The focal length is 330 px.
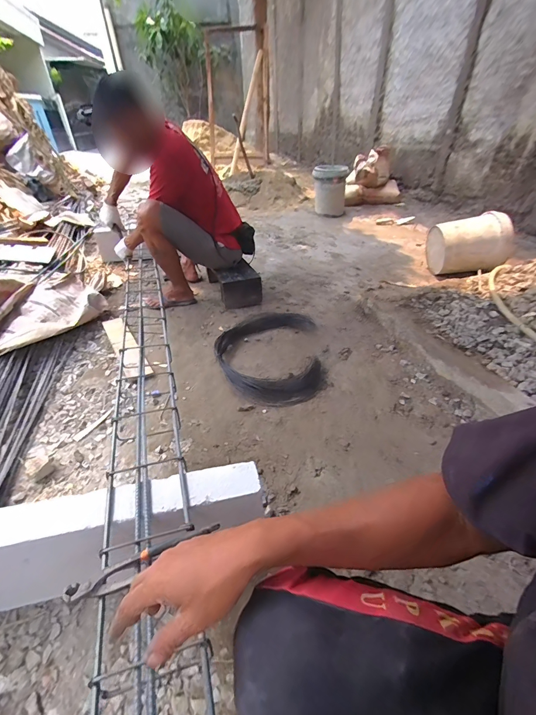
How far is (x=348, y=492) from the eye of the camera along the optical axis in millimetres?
836

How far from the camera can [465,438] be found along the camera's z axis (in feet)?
1.04

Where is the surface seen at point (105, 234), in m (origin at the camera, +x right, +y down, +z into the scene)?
(-1.230, -0.929, 2.524)

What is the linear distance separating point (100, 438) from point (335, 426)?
71.2cm

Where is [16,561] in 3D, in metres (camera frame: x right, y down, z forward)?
(-0.424, 0.345, 0.562)

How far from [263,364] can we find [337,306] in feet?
2.15

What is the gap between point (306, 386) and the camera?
113.6cm

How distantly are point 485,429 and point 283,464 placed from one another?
0.67 meters

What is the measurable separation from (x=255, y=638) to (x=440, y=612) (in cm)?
19.8

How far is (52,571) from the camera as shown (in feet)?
1.97

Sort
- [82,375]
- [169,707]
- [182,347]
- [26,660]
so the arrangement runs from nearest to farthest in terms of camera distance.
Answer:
[169,707] < [26,660] < [82,375] < [182,347]

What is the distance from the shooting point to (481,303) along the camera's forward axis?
53.21 inches

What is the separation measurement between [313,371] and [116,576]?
2.842ft

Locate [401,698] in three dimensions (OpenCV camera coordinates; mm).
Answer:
(105, 270, 264)

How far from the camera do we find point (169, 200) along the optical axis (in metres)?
1.56

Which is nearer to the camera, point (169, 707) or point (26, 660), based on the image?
point (169, 707)

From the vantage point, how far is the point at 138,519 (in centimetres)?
56.2

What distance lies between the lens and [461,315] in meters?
1.27

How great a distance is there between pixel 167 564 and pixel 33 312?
4.939 ft

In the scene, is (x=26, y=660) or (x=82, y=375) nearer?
(x=26, y=660)

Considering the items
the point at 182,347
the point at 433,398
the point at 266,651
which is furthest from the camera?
the point at 182,347

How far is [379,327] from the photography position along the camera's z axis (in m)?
1.39

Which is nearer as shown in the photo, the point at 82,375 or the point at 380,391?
the point at 380,391
